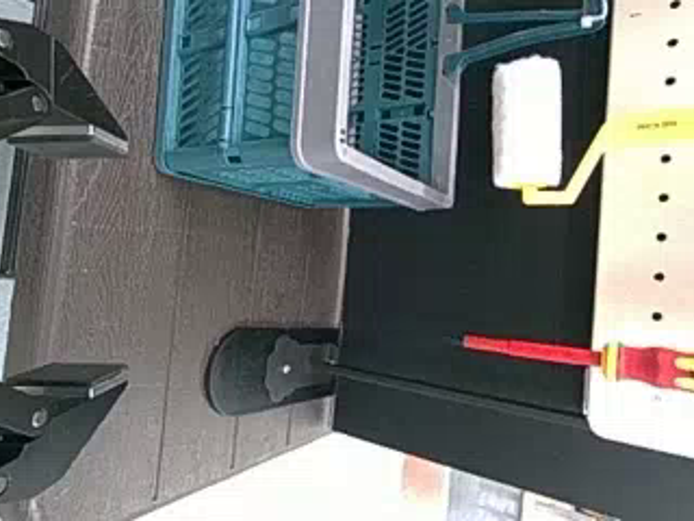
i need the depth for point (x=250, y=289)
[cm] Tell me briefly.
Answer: About 42.9 centimetres from the camera.
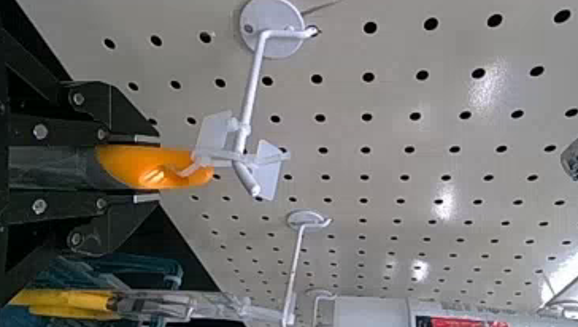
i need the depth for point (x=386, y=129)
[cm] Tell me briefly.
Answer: About 21.9 centimetres from the camera.
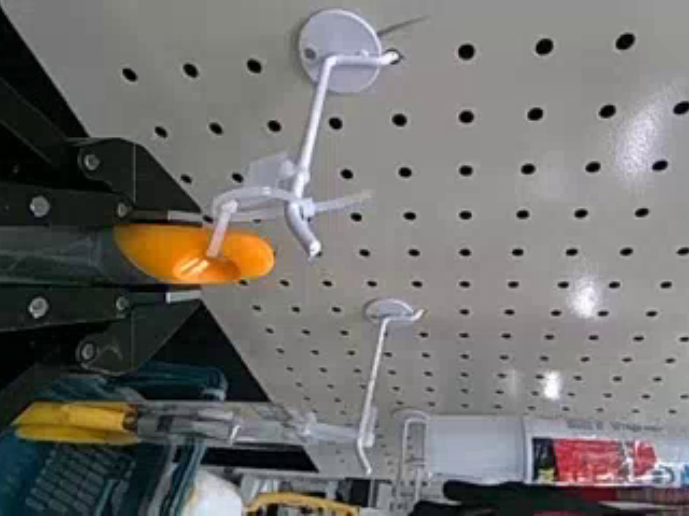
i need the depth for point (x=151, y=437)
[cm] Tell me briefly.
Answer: About 29.6 centimetres from the camera.
